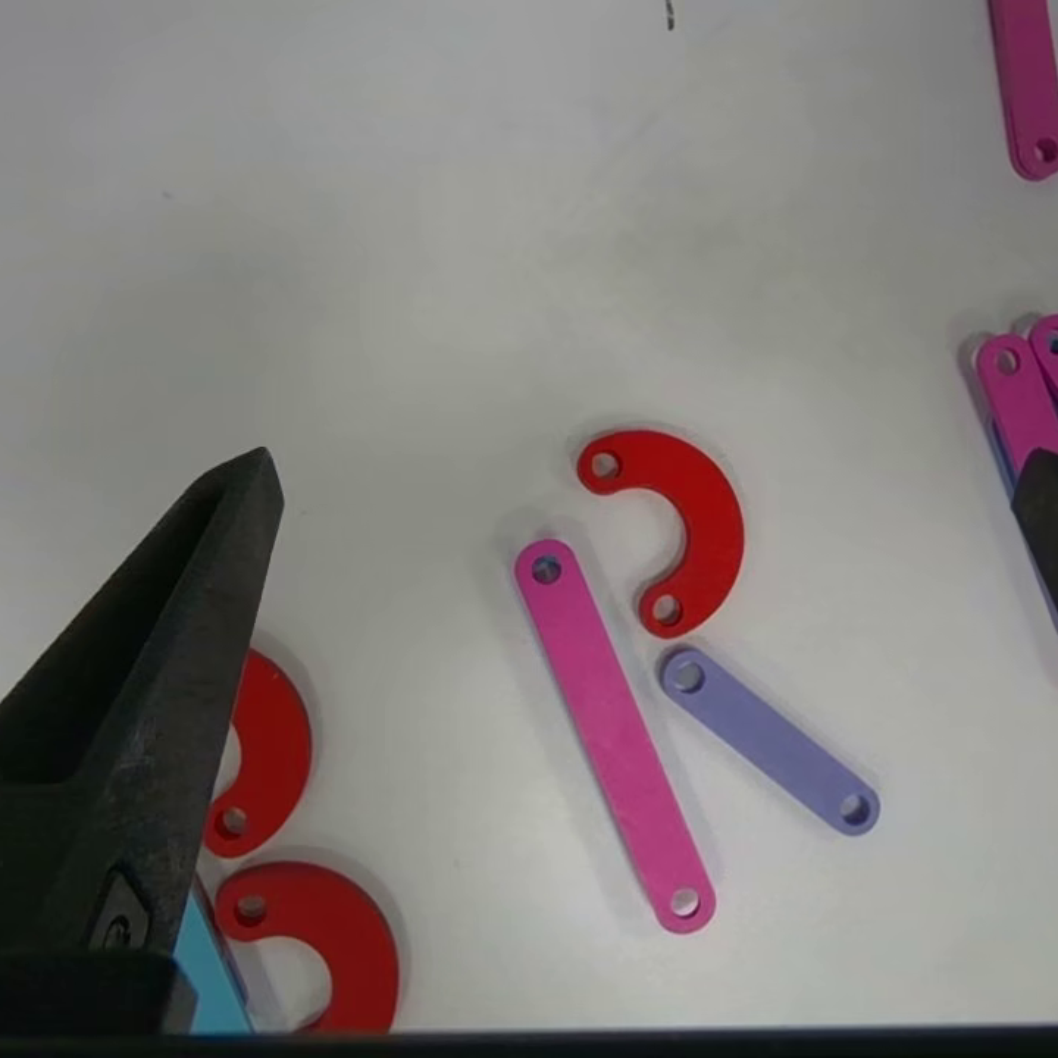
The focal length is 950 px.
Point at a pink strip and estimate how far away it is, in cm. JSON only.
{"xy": [548, 575], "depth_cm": 30.3}
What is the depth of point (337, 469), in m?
0.30
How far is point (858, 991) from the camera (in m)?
0.31
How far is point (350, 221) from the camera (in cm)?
30.7
